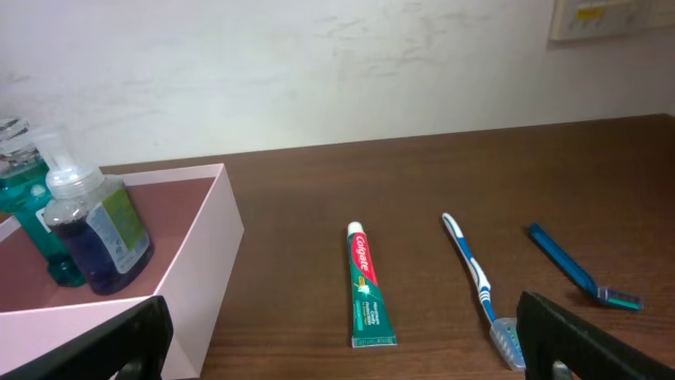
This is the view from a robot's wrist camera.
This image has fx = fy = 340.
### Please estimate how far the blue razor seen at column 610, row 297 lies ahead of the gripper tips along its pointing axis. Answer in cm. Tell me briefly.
Close to 14.2 cm.

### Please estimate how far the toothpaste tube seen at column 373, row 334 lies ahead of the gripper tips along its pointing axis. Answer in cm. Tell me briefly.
Close to 12.4 cm.

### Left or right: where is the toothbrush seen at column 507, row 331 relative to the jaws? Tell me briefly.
Right, that's it.

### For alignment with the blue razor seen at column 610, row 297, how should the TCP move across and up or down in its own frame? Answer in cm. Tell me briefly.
Move the gripper 22.1 cm right and 12.1 cm down.

